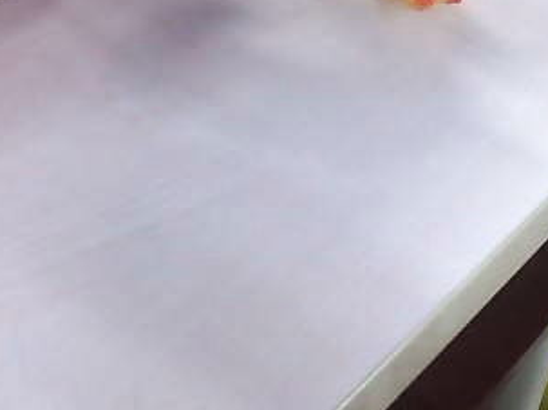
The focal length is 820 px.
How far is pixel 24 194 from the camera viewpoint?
0.918ft

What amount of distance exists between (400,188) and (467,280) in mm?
46

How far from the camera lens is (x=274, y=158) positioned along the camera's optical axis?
0.289 meters

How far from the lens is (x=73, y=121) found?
1.011 feet

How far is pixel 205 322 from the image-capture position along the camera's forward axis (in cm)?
23.4

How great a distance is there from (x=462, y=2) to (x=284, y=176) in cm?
14.1

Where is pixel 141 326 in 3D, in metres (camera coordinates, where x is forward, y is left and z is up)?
(0.235, 0.036, -0.034)

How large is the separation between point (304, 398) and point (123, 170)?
0.111 m

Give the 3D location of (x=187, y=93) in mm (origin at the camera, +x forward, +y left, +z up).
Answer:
(320, 31, 41)

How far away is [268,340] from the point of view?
228 millimetres

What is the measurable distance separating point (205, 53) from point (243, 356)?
0.155m

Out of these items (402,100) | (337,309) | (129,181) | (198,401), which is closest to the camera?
(198,401)

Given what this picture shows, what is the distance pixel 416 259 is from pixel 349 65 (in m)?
0.109

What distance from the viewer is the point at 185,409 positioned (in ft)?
0.698

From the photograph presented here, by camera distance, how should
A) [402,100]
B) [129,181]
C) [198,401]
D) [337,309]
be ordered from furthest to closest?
1. [402,100]
2. [129,181]
3. [337,309]
4. [198,401]

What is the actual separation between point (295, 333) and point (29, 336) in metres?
0.071

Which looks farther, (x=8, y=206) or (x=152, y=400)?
(x=8, y=206)

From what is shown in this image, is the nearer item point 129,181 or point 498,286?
point 498,286

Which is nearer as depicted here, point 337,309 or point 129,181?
point 337,309

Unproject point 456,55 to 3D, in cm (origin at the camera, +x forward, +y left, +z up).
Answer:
(33.4, -7.4, 6.1)

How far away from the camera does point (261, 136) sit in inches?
11.74

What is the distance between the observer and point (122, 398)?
0.217 meters

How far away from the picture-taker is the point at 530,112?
0.302 meters
